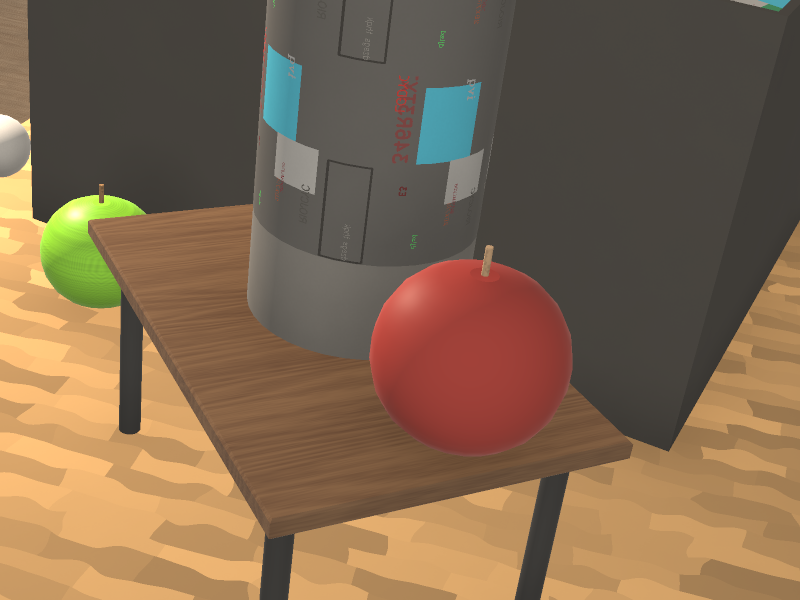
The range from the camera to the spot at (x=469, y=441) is 399 mm.
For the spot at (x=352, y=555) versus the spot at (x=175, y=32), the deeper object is the spot at (x=175, y=32).
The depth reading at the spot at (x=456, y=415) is 392 mm.
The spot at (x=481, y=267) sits 410 mm from the camera.
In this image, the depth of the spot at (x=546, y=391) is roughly 398 mm.
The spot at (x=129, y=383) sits 565 mm from the camera.
